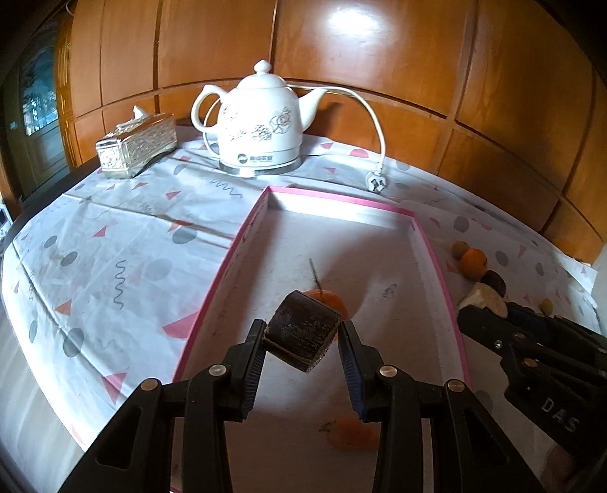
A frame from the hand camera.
From this vantage point, how far off is the spot at <364, 378> in cm? 7.5 cm
From this vantage point, how far off is the spot at <213, 377> in cm? 7.1 cm
From this vantage point, how far off is the spot at <403, 204> in cm? 31.6 cm
From this vantage point, how far off is the spot at <181, 83> in cm? 42.5 cm
